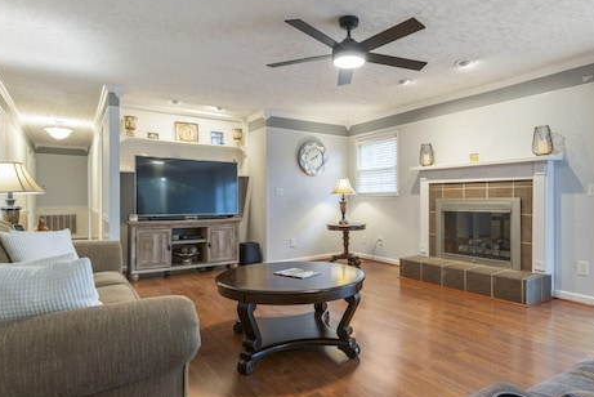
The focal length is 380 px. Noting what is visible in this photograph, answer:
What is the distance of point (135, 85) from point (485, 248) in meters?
4.42

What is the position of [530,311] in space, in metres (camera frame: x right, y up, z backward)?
(2.07, -1.00, -3.29)

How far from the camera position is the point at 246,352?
2.47m

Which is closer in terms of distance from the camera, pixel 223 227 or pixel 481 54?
pixel 481 54

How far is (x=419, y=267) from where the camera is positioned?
4471 mm

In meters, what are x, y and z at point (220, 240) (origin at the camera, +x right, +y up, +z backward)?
(-1.03, -0.57, -5.54)

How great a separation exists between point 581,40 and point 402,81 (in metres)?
1.74

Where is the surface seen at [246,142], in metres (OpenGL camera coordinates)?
(-0.79, 0.92, -6.27)

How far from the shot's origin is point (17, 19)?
115 inches

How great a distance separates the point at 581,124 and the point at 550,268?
4.70ft

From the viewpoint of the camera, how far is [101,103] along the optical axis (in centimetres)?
522

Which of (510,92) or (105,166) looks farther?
(105,166)

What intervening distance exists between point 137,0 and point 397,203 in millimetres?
4131

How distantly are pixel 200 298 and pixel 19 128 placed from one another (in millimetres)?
4887

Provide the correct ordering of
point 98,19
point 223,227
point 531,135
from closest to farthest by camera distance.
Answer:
point 98,19 < point 531,135 < point 223,227

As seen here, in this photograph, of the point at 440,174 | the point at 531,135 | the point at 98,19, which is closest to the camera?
the point at 98,19

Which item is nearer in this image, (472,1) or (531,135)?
(472,1)

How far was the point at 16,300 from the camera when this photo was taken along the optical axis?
50.2 inches

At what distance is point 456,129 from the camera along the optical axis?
4.59 metres

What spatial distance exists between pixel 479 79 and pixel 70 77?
4.47 metres

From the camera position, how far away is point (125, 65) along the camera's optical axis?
3.84 m

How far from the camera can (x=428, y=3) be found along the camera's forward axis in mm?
2442

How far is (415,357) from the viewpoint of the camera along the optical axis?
2.46m
